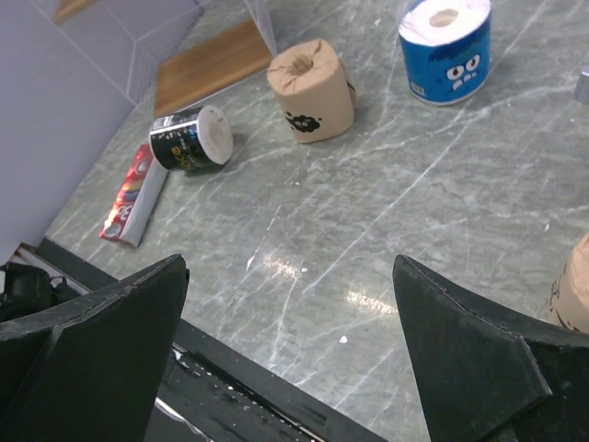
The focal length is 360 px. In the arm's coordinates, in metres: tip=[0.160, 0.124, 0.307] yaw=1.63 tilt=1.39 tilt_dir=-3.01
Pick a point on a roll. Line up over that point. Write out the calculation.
Roll: at (444, 34)
Spot straight below the gripper: (402, 358)
Gap right in the image ≈ 0.114 m
Gap up in the image ≈ 0.362 m
Image right, in the arm's axes = (cos(yaw), sin(yaw)) = (cos(1.63), sin(1.63)) = (-0.059, 0.998)
Image up, in the arm's axes = (-sin(yaw), cos(yaw)) = (-0.998, -0.059)
Move = gap right · image right + gap up · image up = 0.114 · (-0.059, 0.998) + 0.362 · (-0.998, -0.059) = (-0.368, 0.092) m
Goal = tip + move = (0.160, 0.124) + (-0.368, 0.092) = (-0.208, 0.216) m
Distance to move = √((-0.368)² + 0.092²) = 0.379 m
Lined up already (within 0.02 m)? 0.379 ≥ 0.02, so no
